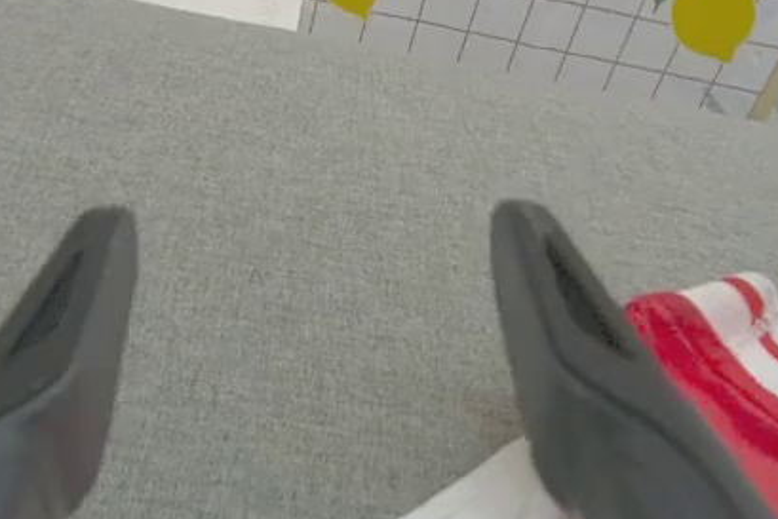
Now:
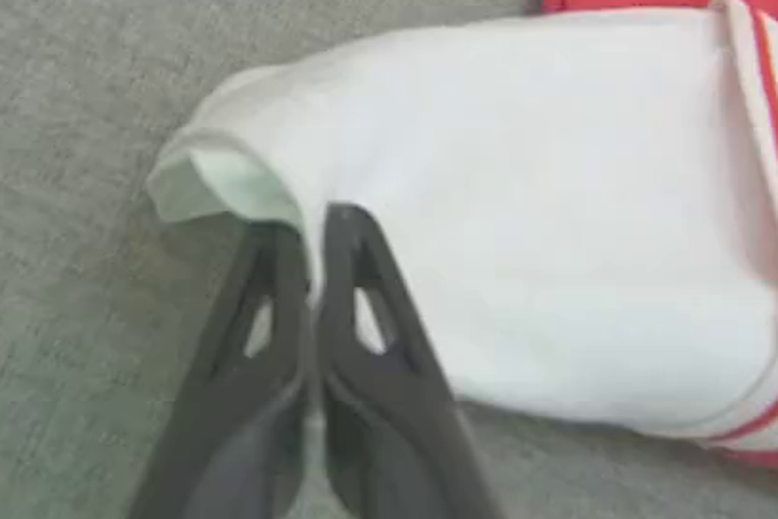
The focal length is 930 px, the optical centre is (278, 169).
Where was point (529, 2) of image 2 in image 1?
[437, 470]
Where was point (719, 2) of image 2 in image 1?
hidden
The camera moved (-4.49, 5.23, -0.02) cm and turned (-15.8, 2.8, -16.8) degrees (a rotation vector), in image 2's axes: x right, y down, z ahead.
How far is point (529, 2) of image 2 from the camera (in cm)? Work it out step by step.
Match in image 1: (437, 470)
Lens distortion: small
With the camera's turn undone = (437, 470) rotated by (15.8, -2.8, 16.8) degrees = (332, 230)
Disparity in y = 230 - 2 = 228 px
Pixels from centre = 230 - 169 = 61 px
Depth = (focal length × move down - pixels from centre × move ahead) / disparity = (930 × 5.23 - 61 × (-0.02)) / 228 = (4863.9 - (-1.22)) / 228 = 4865.12 / 228 = 21.3 cm
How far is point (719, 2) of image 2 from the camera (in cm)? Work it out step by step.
Match in image 1: hidden, so can't triangulate
Estimated depth ≈ 19.6 cm
